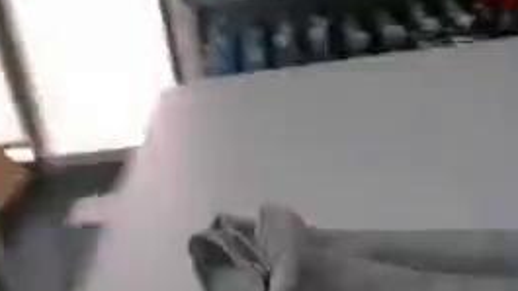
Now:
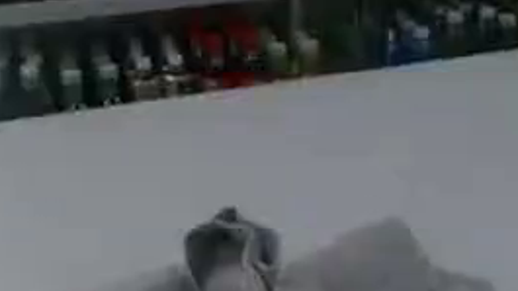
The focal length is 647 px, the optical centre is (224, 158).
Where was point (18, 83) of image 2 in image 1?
[307, 45]
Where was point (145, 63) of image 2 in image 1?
[430, 24]
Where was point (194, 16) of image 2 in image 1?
out of view
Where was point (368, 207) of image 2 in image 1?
out of view
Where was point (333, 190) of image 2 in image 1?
out of view
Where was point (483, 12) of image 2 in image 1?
out of view
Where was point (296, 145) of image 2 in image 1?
out of view
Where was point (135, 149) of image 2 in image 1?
out of view
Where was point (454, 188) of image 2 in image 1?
out of view
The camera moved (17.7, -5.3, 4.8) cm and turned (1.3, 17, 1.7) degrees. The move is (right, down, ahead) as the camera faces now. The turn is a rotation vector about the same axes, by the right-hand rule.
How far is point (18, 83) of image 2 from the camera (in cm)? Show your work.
In image 1: (307, 45)
Lens distortion: small
Corrected for the turn = (307, 45) rotated by (-1.3, -17, -1.7) degrees = (110, 60)
Parallax in x = 110 - 18 = 92 px
Pixels from centre = 110 - 224 = -114 px
Depth = (focal length · move right - pixels from centre · move ahead) / parallax = (647 · 17.7 - (-114) · 4.8) / 92 = (11451.9 - (-547.2)) / 92 = 11999.1 / 92 = 130.4 cm
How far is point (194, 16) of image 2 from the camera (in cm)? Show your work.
In image 1: out of view, so can't triangulate
Depth by eye ≈ 147.4 cm
